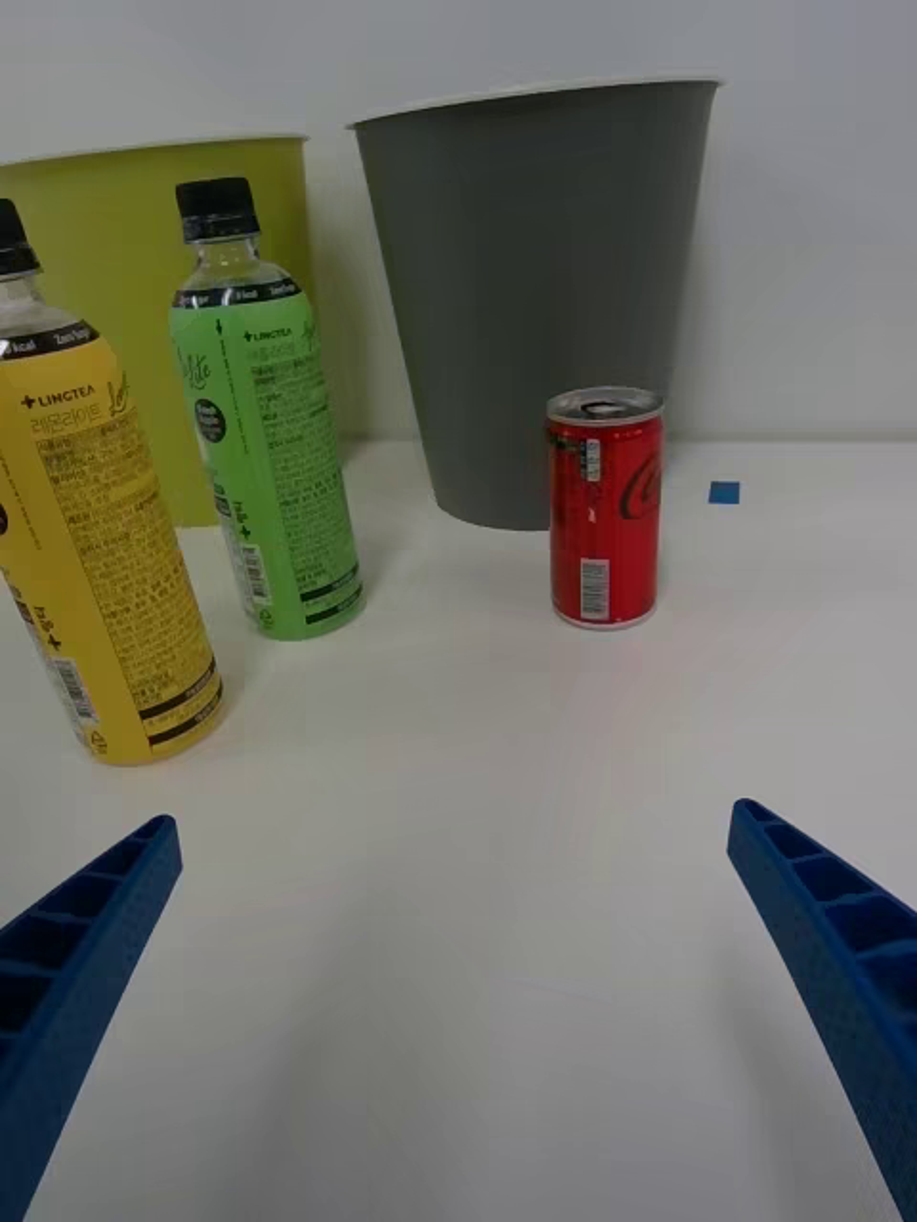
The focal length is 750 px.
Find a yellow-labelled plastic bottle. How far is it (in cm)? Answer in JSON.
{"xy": [86, 541], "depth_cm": 26.1}
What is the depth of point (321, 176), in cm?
55.9
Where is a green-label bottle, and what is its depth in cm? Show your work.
Pixel: (256, 396)
Edges: (210, 181), (311, 634)
Apparent size = sqrt((311 - 210)**2 + (634 - 181)**2) = 464 px
True size ~ 20.4 cm
Distance from the camera = focal length * true size / apparent size = 750 * 20.4 / 464 = 33.0 cm
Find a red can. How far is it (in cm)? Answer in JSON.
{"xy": [606, 461], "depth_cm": 32.0}
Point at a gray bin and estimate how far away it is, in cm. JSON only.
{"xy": [507, 256], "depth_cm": 38.2}
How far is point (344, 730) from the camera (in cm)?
31.9
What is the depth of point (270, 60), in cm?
52.6
